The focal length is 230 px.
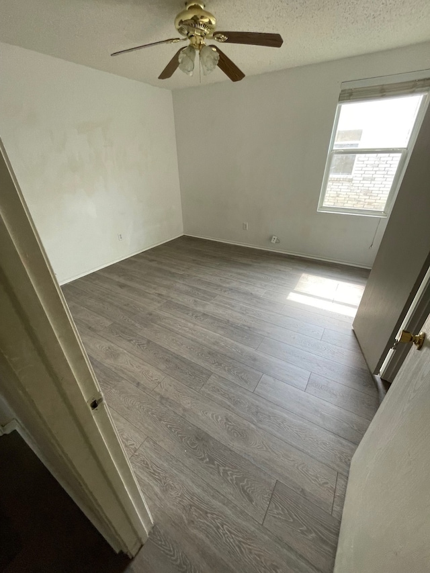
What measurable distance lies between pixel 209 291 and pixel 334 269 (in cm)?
182

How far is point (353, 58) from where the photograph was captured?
2.42 metres

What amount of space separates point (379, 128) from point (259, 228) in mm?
1842

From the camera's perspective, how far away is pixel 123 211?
3.42m

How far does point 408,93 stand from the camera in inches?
92.4

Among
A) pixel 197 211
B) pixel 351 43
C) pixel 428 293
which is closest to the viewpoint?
pixel 428 293

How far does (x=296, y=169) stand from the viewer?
3150 millimetres

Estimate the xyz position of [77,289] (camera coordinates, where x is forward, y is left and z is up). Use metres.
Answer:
(2.77, 1.67, -0.04)

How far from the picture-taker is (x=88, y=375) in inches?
20.5

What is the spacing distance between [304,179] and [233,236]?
4.67ft

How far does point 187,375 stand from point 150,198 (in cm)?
311

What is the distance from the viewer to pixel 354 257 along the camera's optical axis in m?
3.21

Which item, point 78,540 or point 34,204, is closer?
point 78,540

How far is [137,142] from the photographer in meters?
3.30

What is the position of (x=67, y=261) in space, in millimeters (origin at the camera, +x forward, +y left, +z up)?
(2922, 1897, 320)

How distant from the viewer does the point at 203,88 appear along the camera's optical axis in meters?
3.33

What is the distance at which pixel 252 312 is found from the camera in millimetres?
2334

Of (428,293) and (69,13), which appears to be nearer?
(428,293)

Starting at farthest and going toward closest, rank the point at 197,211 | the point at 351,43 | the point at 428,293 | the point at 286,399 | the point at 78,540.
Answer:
1. the point at 197,211
2. the point at 351,43
3. the point at 286,399
4. the point at 428,293
5. the point at 78,540

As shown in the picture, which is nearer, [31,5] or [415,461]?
[415,461]

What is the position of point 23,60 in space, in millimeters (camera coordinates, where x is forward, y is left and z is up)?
(2113, 1779, 2101)

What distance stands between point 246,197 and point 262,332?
246 centimetres

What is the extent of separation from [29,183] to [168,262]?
5.89 ft
